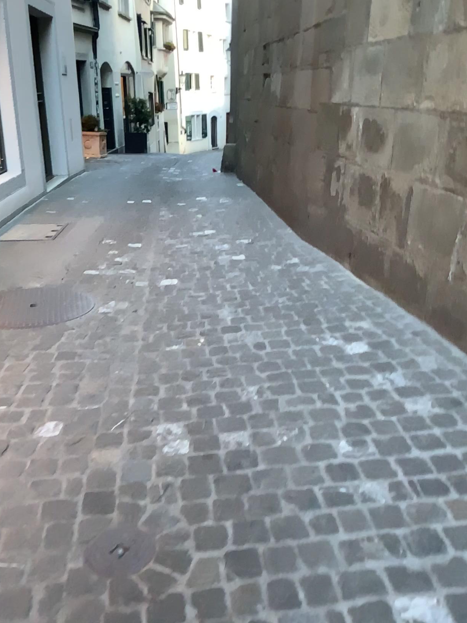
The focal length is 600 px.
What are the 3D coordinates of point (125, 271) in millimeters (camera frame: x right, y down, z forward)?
(-731, -276, 4080)

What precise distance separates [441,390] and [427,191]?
1.06 metres

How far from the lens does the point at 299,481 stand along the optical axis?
6.24ft

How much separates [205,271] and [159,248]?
28.1 inches

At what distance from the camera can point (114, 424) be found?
226cm

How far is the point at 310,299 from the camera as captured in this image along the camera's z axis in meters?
3.44

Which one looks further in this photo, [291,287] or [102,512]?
[291,287]

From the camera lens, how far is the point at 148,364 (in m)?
2.74

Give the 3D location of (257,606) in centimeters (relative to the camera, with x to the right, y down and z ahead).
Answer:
(5, 70, 147)

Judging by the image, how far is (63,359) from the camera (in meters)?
2.81

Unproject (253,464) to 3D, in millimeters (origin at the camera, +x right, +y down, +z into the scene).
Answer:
(66, 497, 1995)

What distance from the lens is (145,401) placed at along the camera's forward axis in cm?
242

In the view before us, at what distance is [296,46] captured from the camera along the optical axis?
481cm

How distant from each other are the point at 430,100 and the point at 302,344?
132 centimetres

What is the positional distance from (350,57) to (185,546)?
315 cm

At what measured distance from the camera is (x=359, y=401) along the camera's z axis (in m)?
2.35

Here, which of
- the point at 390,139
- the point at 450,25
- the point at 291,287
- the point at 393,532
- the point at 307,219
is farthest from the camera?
the point at 307,219

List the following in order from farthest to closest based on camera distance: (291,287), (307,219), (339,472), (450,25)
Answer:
(307,219), (291,287), (450,25), (339,472)

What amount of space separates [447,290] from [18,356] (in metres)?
2.04

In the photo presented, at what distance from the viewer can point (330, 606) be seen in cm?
146

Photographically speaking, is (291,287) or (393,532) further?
(291,287)

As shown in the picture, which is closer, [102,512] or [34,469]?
[102,512]

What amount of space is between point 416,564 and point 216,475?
0.65 meters
